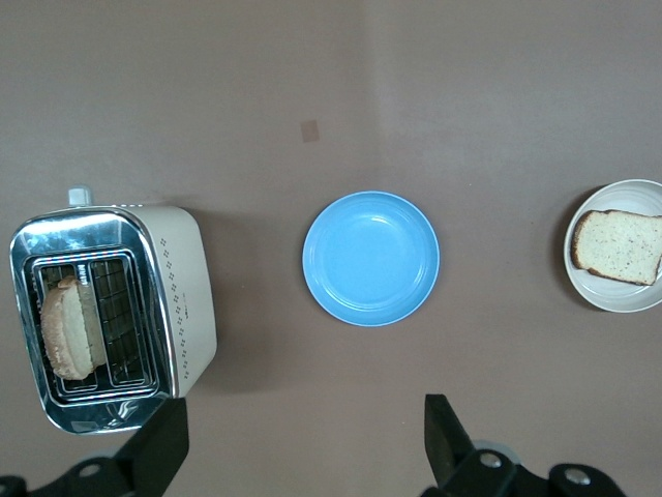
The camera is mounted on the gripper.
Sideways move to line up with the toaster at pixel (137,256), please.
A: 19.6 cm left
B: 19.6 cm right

A

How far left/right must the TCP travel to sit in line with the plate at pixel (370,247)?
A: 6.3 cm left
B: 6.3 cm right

B

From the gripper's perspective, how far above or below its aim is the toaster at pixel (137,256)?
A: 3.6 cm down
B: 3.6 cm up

B

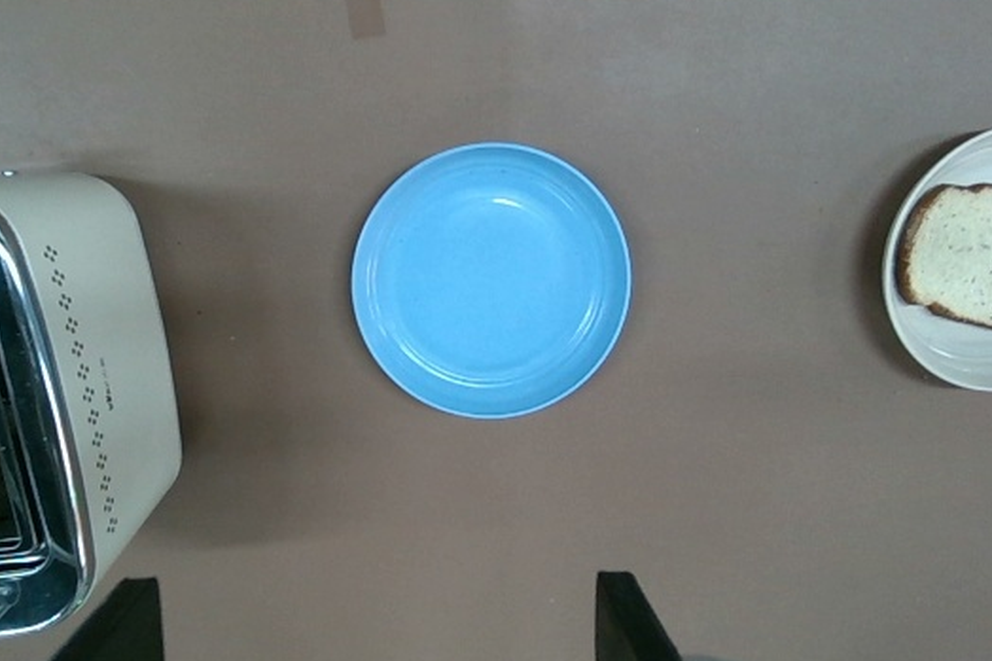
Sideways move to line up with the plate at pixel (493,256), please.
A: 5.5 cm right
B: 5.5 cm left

A

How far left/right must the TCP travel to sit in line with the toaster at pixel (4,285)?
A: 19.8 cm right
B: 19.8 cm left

B

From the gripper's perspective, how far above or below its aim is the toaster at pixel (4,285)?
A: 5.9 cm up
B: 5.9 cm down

A

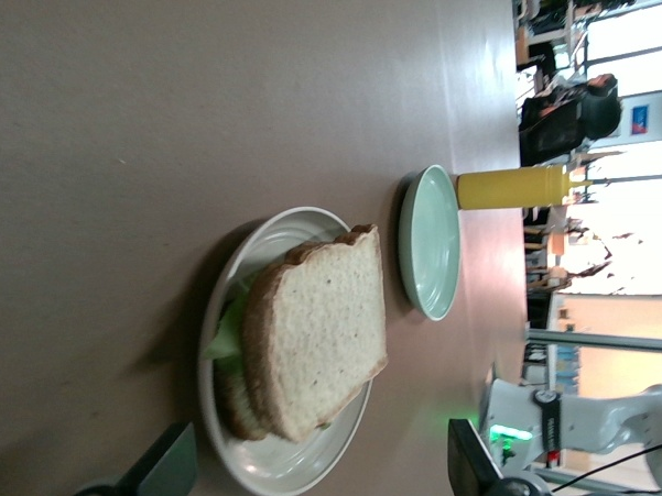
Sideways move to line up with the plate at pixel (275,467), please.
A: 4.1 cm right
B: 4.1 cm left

B

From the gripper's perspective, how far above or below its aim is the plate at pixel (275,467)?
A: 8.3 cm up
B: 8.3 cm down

B

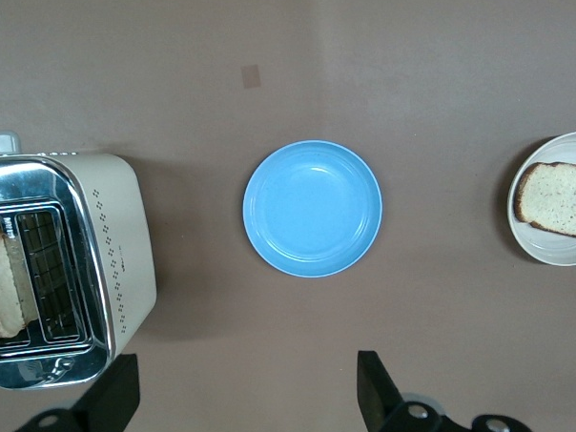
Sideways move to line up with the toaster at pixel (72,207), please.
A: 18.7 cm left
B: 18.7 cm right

A

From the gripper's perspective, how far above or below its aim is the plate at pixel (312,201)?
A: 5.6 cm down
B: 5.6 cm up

B

